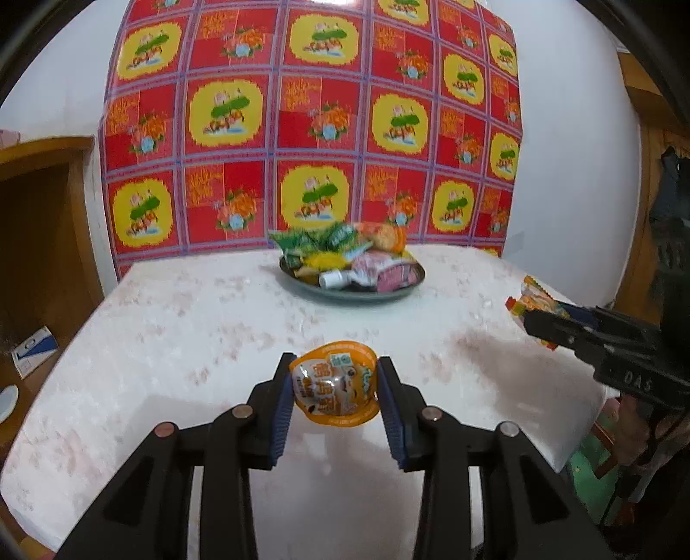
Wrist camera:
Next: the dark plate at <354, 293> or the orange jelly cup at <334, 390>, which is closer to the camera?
In this photo, of the dark plate at <354, 293> and the orange jelly cup at <334, 390>, the one closer to the camera is the orange jelly cup.
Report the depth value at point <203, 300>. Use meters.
The range from the camera to point <203, 300> is 0.255 meters.
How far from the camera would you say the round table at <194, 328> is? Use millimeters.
From where the picture was taken, the round table at <194, 328> is about 210 millimeters away.
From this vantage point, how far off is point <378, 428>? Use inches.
The range from the camera to point <378, 428> is 5.4 inches.
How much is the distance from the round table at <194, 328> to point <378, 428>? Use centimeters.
The round table at <194, 328> and point <378, 428> are 17.3 centimeters apart.
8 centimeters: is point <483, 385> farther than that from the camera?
Yes.
